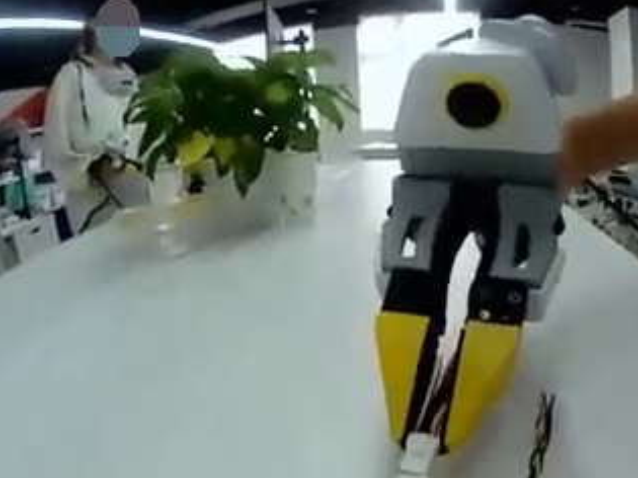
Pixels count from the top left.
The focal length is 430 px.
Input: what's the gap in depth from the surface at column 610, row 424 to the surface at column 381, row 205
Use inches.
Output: 24
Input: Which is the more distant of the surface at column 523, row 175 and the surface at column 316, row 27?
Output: surface at column 316, row 27
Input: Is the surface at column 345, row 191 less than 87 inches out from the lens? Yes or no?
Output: Yes
